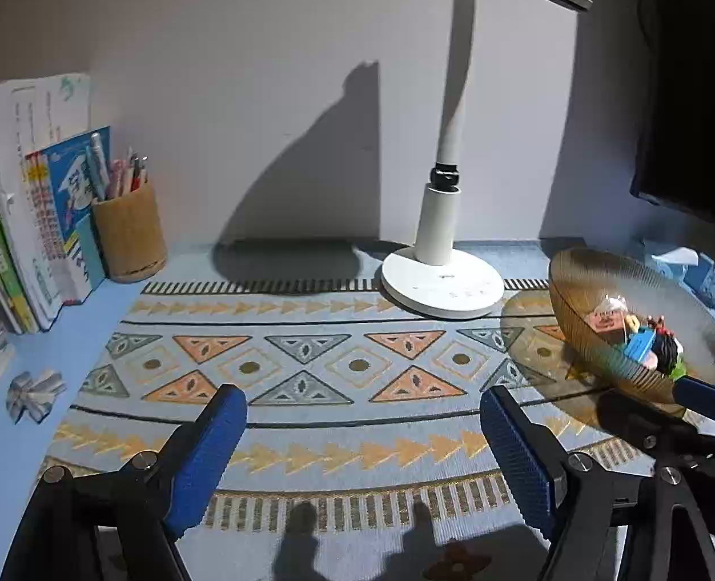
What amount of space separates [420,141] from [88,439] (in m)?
0.497

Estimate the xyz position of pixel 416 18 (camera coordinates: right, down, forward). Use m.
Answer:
(0.074, -0.344, 0.343)

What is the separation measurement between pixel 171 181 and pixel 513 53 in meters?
0.508

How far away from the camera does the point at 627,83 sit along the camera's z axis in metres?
0.376

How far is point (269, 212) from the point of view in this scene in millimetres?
473

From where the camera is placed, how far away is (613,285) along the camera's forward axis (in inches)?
15.97

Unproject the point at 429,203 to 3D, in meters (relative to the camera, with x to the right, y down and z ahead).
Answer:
(0.086, -0.106, 0.410)

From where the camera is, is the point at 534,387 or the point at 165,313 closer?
the point at 534,387

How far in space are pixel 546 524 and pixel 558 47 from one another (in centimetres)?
56.2

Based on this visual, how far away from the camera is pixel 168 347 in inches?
12.26

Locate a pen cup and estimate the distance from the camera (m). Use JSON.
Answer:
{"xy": [127, 239], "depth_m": 0.381}

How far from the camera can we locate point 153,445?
21.7 cm

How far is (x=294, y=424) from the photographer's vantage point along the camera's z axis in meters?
0.252

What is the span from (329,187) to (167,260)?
25.6 centimetres

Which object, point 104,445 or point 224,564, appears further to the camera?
point 104,445

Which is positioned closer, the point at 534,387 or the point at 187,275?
the point at 534,387

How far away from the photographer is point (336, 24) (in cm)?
34.3

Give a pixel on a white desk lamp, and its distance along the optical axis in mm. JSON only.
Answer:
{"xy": [444, 279], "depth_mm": 417}

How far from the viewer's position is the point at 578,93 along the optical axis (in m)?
0.394
